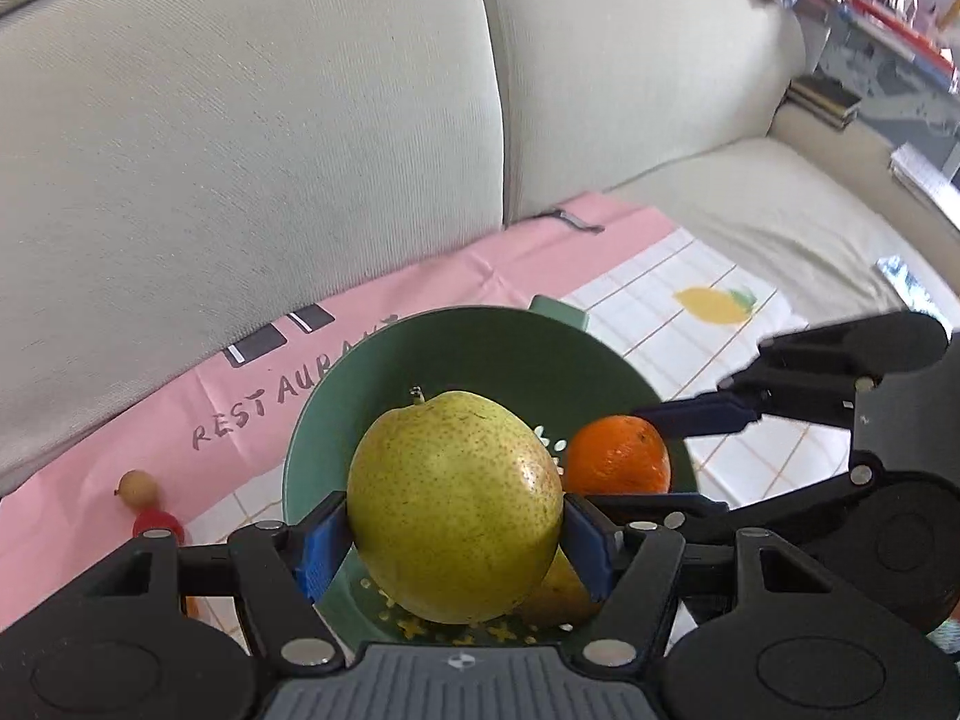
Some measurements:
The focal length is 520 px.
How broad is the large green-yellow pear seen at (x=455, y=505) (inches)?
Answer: 2.2
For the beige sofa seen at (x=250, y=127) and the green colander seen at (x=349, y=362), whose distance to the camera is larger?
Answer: beige sofa
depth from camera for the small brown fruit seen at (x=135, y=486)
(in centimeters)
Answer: 25.6
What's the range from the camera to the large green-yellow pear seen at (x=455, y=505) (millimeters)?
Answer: 117
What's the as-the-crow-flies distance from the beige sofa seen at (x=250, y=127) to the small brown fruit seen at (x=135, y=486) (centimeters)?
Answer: 24.3
